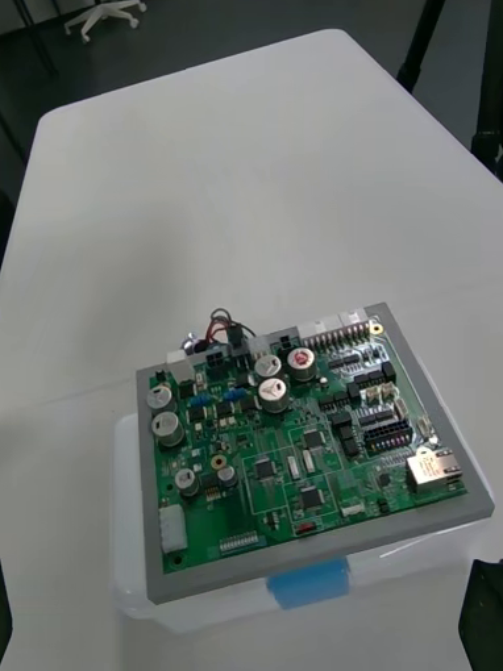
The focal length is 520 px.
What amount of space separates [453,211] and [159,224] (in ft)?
1.357

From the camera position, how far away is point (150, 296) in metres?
0.664

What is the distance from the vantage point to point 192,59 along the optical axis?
335.7 centimetres

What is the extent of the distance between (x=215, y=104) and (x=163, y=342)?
2.104 feet

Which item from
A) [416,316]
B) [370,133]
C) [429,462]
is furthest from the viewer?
[370,133]

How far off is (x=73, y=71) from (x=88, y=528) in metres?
4.033

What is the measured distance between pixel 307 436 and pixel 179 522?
0.092 m

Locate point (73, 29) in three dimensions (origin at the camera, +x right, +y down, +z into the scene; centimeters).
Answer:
(-155.2, -266.7, 437.5)

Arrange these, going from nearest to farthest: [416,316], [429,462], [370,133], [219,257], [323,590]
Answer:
[429,462] < [323,590] < [416,316] < [219,257] < [370,133]

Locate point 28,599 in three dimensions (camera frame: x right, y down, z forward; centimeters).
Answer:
(-18.6, 22.0, 42.9)

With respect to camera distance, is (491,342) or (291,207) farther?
(291,207)

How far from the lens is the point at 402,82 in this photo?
1.286m

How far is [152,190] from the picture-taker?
33.45 inches

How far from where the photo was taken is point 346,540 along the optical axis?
28.1 cm

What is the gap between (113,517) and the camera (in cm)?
35.9

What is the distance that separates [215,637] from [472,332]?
0.366 metres

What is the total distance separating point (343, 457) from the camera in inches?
12.28

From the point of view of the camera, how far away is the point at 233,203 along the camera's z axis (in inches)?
30.42

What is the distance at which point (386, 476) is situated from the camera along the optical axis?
0.298 meters

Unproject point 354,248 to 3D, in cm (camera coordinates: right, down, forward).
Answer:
(12.9, -11.0, 65.0)

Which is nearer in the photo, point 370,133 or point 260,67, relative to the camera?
point 370,133

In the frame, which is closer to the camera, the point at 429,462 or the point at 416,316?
the point at 429,462

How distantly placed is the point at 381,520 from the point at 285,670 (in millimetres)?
168
